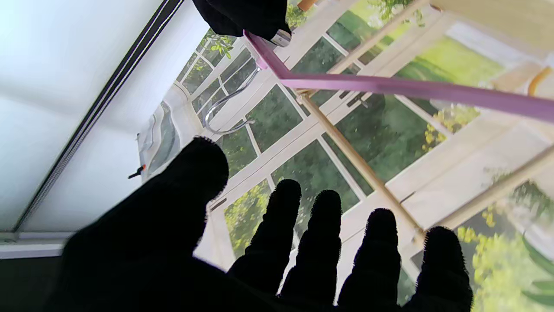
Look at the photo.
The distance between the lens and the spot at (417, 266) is 43.7 centimetres.
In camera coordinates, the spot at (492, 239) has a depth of 39.8 centimetres.
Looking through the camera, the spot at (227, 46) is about 106.4 centimetres away.
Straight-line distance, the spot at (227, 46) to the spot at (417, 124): 88.0 centimetres.
